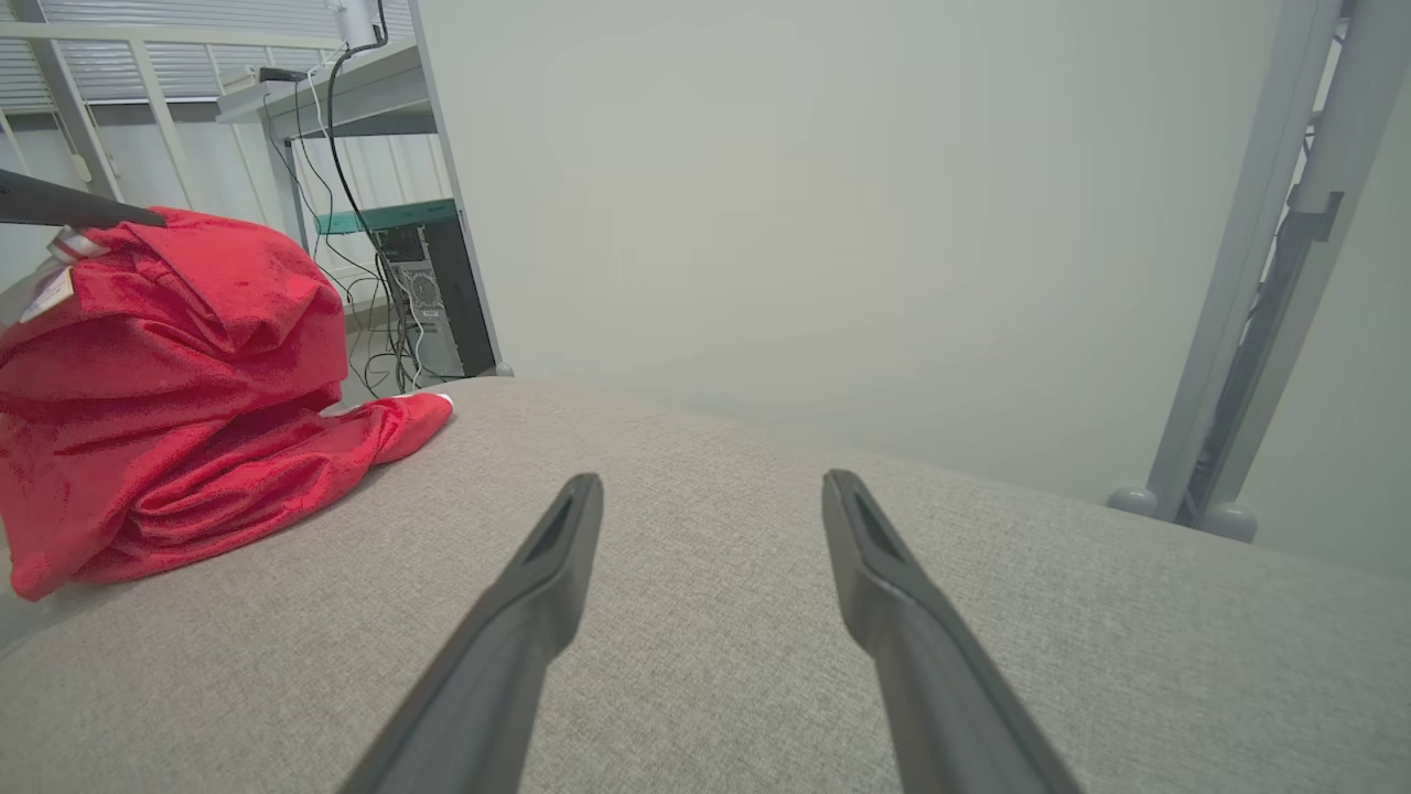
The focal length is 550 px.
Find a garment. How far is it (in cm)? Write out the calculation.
Pixel: (173, 371)
Endpoints: (157, 227), (244, 544)
Apparent span = sqrt((244 - 157)^2 + (544 - 227)^2) = 329 px
Actual span ≈ 17.0 cm
Depth = focal length * actual span / apparent span = 550 * 17.0 / 329 = 28.4 cm
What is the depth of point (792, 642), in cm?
19.3
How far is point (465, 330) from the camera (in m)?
1.423
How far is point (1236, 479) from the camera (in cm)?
44.9
